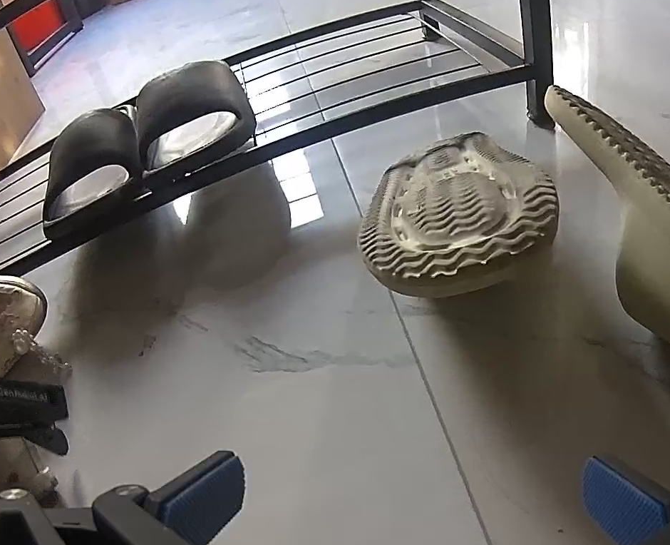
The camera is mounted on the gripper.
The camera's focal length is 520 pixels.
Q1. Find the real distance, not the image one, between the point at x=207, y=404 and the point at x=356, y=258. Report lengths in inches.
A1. Looks like 5.9 inches.

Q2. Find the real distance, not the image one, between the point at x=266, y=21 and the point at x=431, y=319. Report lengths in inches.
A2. Looks like 35.8 inches.

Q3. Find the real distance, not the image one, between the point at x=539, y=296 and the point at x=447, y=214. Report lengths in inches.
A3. Looks like 3.9 inches.

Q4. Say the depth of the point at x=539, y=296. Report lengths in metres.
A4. Close to 0.321 metres.

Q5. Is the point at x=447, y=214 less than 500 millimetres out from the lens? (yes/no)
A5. Yes.

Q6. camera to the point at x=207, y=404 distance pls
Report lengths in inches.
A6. Approximately 13.1 inches.

